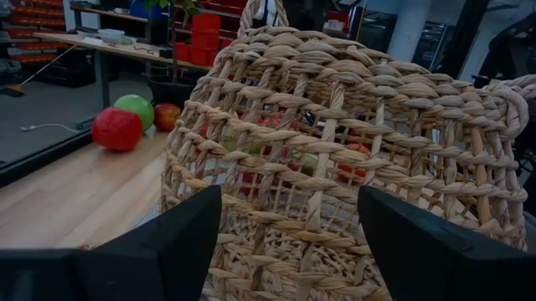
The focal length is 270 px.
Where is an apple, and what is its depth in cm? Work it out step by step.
Position in the image: (166, 109)
Edge pixels: (167, 104), (167, 130)
Apparent span = 130 - 104 = 26 px
Physical span ≈ 6.2 cm
Distance = focal length · physical span / apparent span = 270 · 6.2 / 26 = 64.4 cm
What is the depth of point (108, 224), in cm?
33.0
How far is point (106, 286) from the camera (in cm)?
4.2
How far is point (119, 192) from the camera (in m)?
0.390
